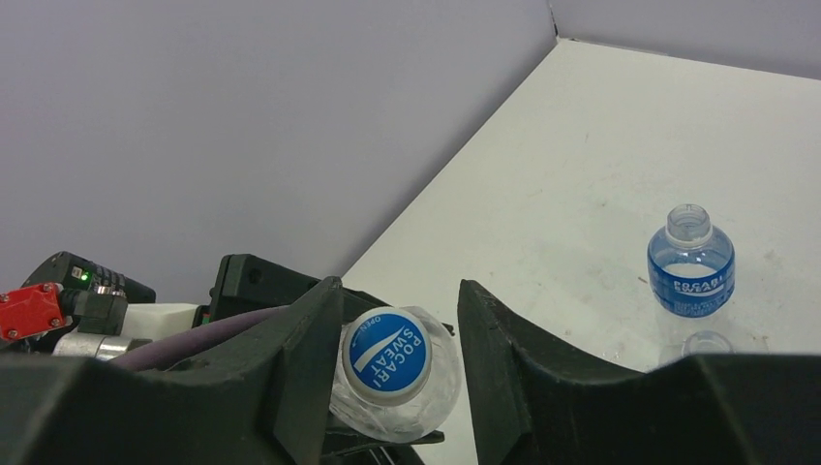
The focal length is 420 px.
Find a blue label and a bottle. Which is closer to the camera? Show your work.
Blue label: at (385, 351), depth ≈ 13.8 cm
Bottle: at (691, 252), depth ≈ 32.6 cm
Comparison: 13.8 < 32.6
Answer: blue label
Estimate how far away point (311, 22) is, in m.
0.536
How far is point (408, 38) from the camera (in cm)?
62.7
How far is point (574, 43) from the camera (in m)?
0.784
